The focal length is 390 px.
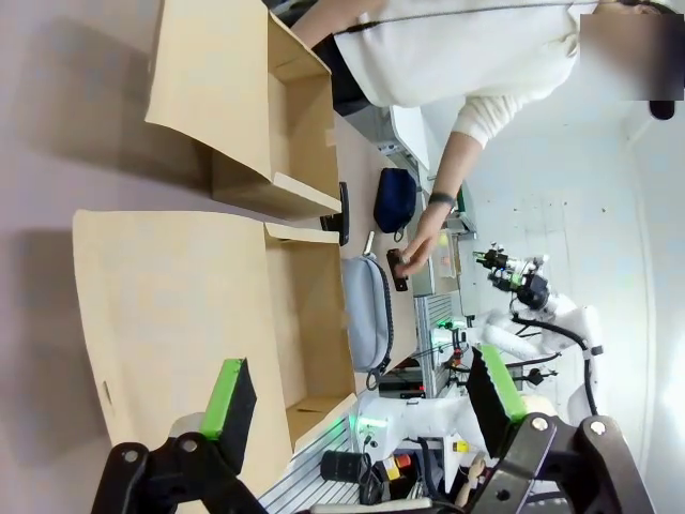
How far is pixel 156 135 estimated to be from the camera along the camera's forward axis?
0.360m

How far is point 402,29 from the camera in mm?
704

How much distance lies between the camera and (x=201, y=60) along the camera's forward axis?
0.286m

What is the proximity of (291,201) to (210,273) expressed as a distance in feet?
0.664

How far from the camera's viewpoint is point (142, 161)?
0.341 metres

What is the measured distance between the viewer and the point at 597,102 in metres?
2.692

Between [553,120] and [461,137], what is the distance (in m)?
2.890

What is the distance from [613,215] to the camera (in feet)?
9.726

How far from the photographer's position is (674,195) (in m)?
2.386

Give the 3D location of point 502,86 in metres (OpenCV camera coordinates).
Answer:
(0.379, -0.419, 0.802)

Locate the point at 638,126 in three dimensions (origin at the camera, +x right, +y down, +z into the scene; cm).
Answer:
(274.5, -126.0, 269.3)

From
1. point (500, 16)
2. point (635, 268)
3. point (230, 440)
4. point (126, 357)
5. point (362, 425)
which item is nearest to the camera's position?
point (230, 440)

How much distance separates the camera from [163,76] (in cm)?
23.8

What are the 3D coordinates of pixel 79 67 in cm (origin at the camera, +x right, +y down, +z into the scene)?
(-24.2, -17.9, 26.6)

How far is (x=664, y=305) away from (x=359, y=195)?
11.090 ft

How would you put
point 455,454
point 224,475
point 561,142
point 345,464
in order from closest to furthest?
1. point 224,475
2. point 345,464
3. point 455,454
4. point 561,142

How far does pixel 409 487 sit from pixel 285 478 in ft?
2.249

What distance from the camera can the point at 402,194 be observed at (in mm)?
1005

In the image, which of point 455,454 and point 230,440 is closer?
point 230,440

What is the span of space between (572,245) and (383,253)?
293.0 cm

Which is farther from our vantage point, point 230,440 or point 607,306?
point 607,306

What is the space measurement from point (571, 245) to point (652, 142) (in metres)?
1.280
